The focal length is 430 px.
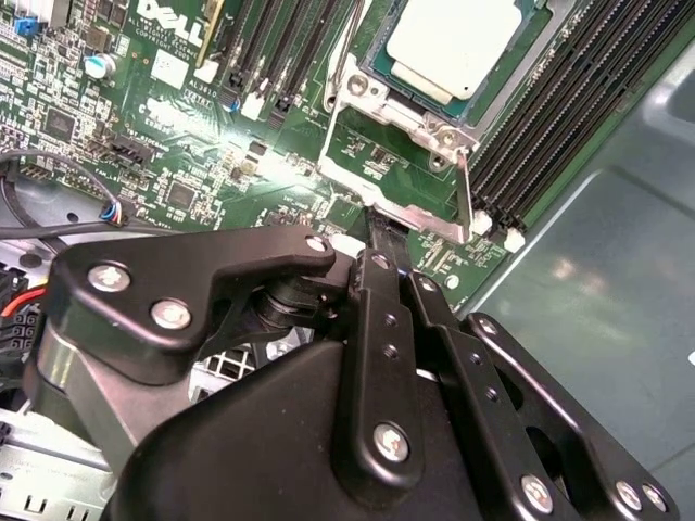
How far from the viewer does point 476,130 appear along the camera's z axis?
0.631 ft

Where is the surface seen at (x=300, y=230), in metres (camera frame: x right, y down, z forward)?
(-0.013, -0.008, 0.119)

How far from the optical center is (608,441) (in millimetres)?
94

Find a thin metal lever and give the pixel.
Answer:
(466, 195)

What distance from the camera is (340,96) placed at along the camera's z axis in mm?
180

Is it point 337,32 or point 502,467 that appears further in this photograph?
point 337,32

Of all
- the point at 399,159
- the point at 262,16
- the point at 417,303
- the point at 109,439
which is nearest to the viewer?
the point at 109,439

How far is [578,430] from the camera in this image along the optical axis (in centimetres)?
9.4

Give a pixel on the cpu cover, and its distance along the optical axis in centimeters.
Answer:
(356, 92), 18.0 centimeters

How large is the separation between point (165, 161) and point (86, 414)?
15.5 centimetres

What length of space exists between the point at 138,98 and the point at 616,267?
210 mm

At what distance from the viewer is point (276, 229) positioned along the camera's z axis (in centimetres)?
11.3

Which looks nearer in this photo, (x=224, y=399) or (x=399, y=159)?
(x=224, y=399)

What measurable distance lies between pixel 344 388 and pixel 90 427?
0.041 m

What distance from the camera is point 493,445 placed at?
72 millimetres

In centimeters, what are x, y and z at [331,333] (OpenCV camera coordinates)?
(-0.4, 2.0, 11.2)

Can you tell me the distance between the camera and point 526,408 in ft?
0.340

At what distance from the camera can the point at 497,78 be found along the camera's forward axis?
0.181 metres

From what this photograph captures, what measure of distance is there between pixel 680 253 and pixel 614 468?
0.316 ft
